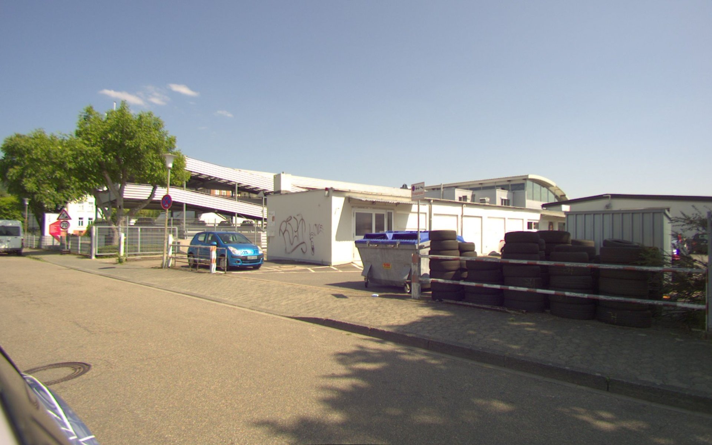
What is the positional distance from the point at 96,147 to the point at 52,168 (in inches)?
114

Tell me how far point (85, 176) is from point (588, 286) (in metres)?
28.5

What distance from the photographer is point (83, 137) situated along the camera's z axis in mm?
24304

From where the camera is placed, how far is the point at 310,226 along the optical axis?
17.0 meters

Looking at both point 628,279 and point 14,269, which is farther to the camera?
point 14,269

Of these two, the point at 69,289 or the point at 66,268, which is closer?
the point at 69,289

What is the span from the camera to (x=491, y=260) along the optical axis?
6630mm

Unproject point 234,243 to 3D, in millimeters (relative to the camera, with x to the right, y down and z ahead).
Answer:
(-4396, 840, 14061)

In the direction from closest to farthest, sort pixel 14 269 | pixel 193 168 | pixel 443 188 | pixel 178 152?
pixel 14 269
pixel 178 152
pixel 193 168
pixel 443 188

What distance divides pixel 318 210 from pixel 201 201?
22631mm

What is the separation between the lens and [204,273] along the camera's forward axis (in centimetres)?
1284

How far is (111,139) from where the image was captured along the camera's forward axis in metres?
23.5

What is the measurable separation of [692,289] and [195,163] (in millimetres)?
35915

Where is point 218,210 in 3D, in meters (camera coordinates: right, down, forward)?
(-12.87, -0.98, 36.25)

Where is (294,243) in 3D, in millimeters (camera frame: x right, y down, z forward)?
(-2719, 1033, 18057)

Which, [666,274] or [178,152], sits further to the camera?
[178,152]

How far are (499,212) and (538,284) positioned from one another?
19673 mm

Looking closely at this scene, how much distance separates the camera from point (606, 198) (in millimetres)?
38562

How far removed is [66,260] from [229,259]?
14.8 m

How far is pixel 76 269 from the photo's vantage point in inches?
664

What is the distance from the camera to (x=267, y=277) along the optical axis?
38.4 ft

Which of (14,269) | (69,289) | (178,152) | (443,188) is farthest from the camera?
(443,188)

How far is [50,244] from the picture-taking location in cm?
3141
